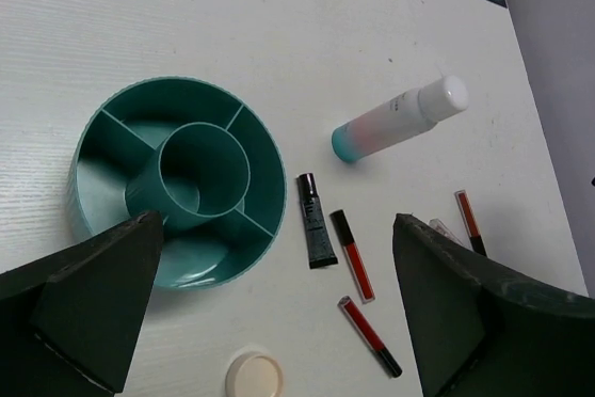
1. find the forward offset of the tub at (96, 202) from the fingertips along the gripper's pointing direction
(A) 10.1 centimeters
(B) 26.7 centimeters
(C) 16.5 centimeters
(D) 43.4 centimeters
A
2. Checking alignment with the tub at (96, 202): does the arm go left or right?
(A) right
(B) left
B
